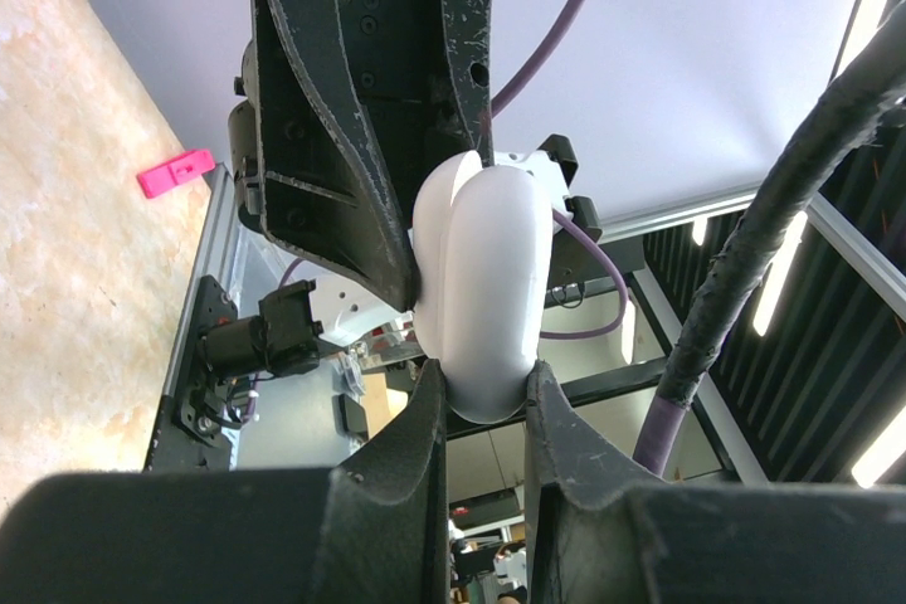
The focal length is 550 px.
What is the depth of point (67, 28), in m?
0.50
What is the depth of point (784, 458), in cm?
366.6
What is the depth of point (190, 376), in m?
0.54
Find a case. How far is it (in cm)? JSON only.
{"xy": [492, 290], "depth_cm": 12.0}
